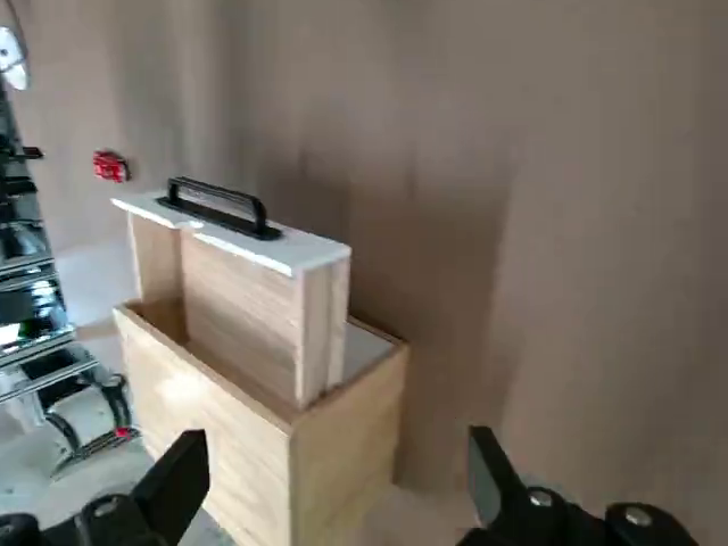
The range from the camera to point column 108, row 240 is 42.2 inches.
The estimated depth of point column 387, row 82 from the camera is 18.4 inches.
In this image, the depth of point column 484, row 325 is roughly 19.1 inches.
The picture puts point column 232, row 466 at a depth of 19.9 inches.
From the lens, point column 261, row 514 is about 19.6 inches away.
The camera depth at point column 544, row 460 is 19.3 inches.
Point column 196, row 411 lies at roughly 20.6 inches from the camera.
